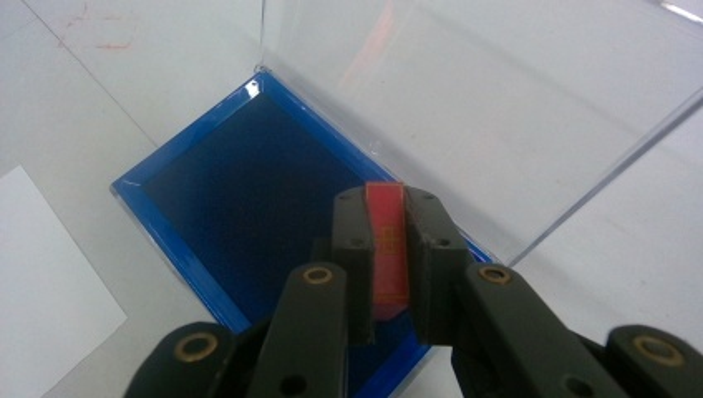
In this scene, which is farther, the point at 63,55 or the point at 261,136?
the point at 63,55

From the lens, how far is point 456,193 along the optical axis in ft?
0.512

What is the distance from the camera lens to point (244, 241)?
13.6 centimetres

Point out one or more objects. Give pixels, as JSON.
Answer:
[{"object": "clear lid", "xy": [463, 92]}]

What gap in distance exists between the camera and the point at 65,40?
0.207 m

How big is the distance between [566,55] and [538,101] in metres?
0.035

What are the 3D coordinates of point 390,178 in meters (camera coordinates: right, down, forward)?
(0.015, -0.008, 0.140)

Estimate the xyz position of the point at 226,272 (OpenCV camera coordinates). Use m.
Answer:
(-0.045, 0.027, 0.131)

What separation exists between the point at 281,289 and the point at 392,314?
44mm

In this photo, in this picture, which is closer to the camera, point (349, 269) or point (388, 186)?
point (349, 269)

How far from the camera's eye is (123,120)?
0.182 meters

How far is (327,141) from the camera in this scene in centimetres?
15.0

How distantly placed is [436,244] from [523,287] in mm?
18

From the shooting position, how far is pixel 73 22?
0.697 feet

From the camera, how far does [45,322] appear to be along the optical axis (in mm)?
144

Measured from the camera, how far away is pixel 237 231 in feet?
0.451

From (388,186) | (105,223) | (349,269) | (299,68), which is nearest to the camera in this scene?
(349,269)

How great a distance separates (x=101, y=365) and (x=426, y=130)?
0.165 m
